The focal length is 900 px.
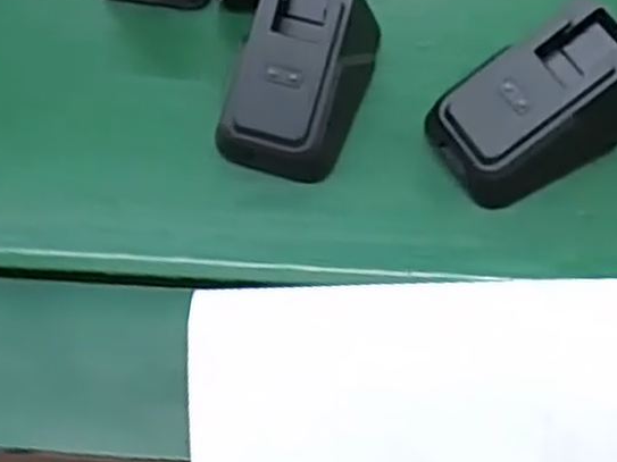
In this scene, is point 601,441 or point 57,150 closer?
point 601,441

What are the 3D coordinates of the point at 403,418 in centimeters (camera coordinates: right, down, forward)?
(2.6, 5.1, 25.0)

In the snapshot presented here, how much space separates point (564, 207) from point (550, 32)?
5.7 centimetres

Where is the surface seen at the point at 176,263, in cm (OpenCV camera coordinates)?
(-4.3, 1.0, 29.5)

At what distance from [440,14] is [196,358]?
0.161 m

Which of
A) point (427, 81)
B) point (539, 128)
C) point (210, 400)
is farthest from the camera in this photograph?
point (427, 81)

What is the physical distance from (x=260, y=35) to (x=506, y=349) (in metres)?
0.124

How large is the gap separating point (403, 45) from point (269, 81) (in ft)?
0.202

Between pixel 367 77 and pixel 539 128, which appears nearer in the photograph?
pixel 539 128

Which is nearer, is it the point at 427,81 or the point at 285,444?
the point at 285,444

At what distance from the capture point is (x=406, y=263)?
29.6 centimetres

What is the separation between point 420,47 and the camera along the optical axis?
1.051 feet

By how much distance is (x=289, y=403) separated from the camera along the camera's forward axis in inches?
9.79

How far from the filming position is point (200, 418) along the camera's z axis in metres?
0.243

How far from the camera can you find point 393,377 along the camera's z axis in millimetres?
252

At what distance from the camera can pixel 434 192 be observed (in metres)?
0.303

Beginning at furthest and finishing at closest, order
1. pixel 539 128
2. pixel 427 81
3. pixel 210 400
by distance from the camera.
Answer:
pixel 427 81, pixel 539 128, pixel 210 400

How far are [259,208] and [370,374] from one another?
0.081 meters

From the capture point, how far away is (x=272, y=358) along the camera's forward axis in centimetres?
24.9

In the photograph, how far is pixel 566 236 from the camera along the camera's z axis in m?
0.291

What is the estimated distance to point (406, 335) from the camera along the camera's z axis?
25.3 cm

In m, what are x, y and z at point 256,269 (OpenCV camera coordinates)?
(-0.017, 0.012, 0.296)

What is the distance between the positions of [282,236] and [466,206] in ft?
0.204
